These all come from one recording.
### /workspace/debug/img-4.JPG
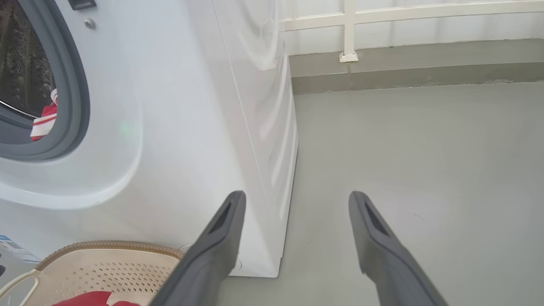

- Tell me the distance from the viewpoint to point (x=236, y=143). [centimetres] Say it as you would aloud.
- Twenty-nine centimetres
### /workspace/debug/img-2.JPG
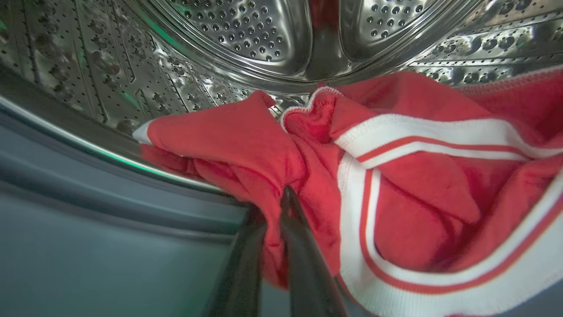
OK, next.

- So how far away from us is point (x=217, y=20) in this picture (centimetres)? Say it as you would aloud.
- Thirty centimetres
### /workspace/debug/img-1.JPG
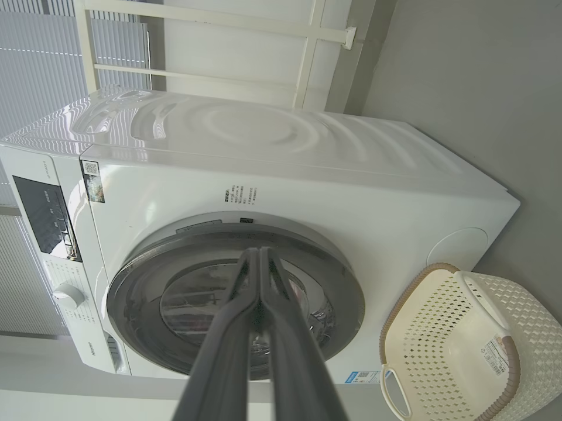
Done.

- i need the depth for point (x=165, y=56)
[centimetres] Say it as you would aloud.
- One hundred twenty-two centimetres
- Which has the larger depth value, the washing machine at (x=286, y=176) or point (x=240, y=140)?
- Point (x=240, y=140)
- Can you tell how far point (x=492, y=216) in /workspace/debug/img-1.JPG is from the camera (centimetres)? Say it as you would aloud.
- Fifty-one centimetres
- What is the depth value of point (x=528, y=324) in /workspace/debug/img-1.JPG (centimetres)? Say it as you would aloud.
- Forty centimetres
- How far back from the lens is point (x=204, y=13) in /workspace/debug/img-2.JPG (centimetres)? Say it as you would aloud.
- Thirty centimetres
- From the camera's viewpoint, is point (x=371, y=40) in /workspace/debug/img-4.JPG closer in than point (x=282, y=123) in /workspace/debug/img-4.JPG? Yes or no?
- No
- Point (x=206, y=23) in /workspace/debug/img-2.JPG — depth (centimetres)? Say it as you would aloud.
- Thirty centimetres
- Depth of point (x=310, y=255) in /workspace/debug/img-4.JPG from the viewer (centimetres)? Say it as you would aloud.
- Fifty-one centimetres
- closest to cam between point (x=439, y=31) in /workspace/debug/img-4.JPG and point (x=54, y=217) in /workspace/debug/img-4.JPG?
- Point (x=54, y=217) in /workspace/debug/img-4.JPG
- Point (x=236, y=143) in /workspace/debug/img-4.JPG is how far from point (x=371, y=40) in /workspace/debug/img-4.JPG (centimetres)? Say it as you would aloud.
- One hundred ten centimetres
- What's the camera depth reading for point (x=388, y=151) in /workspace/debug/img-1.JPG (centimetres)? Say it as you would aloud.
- Sixty-one centimetres
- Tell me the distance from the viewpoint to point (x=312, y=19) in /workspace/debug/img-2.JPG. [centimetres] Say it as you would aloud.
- Thirty centimetres
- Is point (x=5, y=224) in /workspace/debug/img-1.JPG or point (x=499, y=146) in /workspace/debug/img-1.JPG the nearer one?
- Point (x=499, y=146) in /workspace/debug/img-1.JPG
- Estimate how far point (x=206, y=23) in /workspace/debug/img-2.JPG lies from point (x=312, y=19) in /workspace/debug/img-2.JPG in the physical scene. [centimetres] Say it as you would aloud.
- Fifteen centimetres
